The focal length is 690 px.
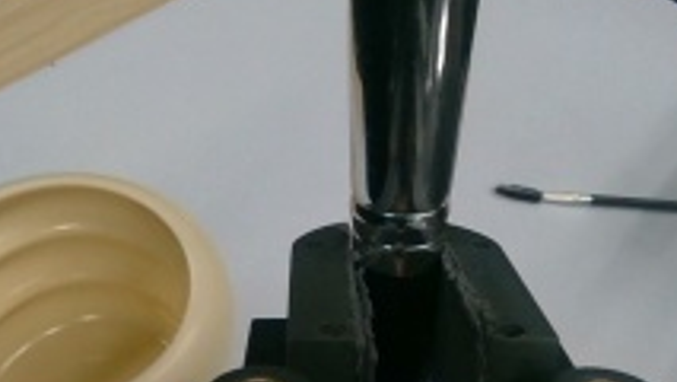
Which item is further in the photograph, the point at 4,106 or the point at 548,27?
the point at 548,27

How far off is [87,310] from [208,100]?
0.156m

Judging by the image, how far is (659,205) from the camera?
40.2 centimetres

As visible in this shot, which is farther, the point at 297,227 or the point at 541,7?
the point at 541,7

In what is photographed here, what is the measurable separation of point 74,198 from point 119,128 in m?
0.149

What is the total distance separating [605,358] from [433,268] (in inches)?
10.82

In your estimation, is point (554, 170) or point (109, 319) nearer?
point (109, 319)

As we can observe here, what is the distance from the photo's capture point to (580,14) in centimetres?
51.7

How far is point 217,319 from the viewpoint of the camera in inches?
8.11

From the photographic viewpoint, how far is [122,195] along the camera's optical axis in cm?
22.7

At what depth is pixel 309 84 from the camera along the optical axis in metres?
0.420

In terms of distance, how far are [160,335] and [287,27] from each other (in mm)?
240

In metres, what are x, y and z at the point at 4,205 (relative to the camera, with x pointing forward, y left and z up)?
(0.219, 0.107, -0.005)

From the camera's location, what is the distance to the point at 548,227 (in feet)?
1.246

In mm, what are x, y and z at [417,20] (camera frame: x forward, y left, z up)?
(78, -9, 19)

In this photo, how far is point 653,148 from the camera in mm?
437

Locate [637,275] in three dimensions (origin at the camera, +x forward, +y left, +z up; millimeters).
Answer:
(370, -161, -46)

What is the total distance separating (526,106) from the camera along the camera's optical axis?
0.441 metres

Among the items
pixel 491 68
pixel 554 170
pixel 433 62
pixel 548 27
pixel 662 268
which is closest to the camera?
pixel 433 62

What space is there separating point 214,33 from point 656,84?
0.981 ft

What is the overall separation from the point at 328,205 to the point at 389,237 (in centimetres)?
27.3

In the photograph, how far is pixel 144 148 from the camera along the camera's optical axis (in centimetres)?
36.7

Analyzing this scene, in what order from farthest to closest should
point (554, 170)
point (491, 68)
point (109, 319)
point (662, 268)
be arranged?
point (491, 68)
point (554, 170)
point (662, 268)
point (109, 319)
